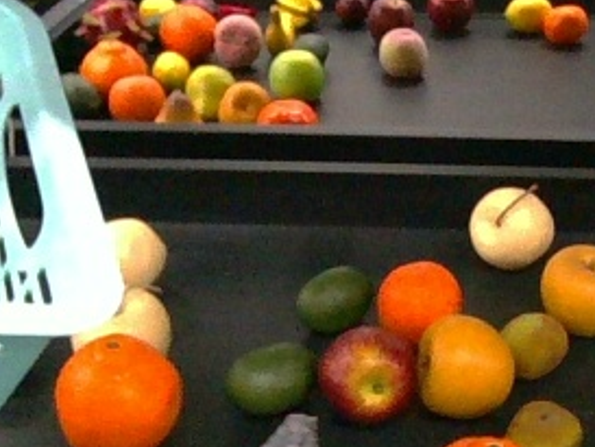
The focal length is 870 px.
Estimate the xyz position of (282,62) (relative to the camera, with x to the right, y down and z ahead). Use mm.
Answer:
(-20, -243, 1334)

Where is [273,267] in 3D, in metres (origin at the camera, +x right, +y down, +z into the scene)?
(-0.023, 0.047, 0.933)

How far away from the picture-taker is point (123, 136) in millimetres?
1102

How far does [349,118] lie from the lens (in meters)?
1.305

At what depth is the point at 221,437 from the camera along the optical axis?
2.352 feet

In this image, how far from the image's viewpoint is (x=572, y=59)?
1.483 meters

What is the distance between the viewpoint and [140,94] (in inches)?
48.69

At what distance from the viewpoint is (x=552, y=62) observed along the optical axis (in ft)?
4.841

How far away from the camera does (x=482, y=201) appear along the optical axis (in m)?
0.931

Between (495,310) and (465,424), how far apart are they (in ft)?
0.562

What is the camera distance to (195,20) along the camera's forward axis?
1.479 meters

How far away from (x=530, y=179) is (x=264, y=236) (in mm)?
306

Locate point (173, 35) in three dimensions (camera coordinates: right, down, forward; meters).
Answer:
(-0.199, -0.306, 1.463)

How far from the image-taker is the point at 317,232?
99.1 cm
